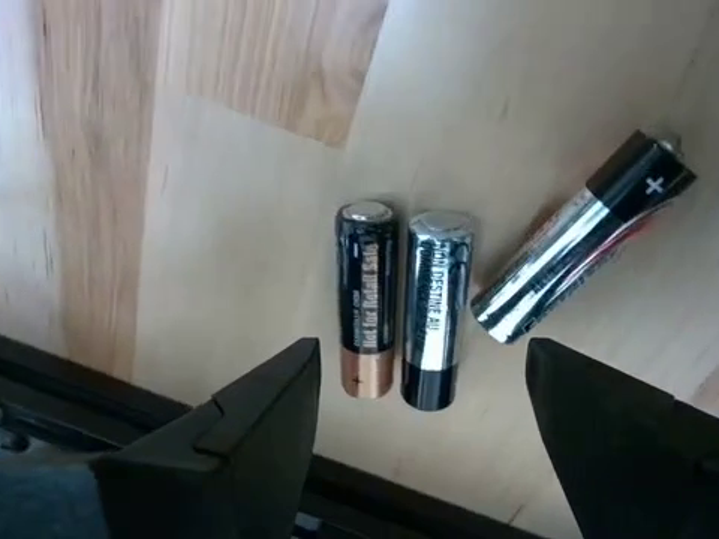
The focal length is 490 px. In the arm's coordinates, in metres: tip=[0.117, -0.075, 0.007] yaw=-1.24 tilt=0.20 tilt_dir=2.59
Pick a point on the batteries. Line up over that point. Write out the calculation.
Batteries: at (436, 310)
Where the gripper would land: (419, 359)
Error right in the image ≈ 0.003 m
Error up in the image ≈ 0.014 m
Image right, in the arm's axes = (cos(yaw), sin(yaw)) = (cos(-1.24), sin(-1.24)) = (0.325, -0.946)
Image up, in the arm's axes = (-sin(yaw), cos(yaw)) = (0.946, 0.325)
Move = error right * image right + error up * image up = 0.003 * (0.325, -0.946) + 0.014 * (0.946, 0.325) = (0.014, 0.002) m
Goal = tip + move = (0.117, -0.075) + (0.014, 0.002) = (0.131, -0.073) m
Length of the move = sqrt(0.014^2 + 0.002^2) = 0.014 m
Already lined up (within 0.02 m)? 0.014 < 0.02, so yes
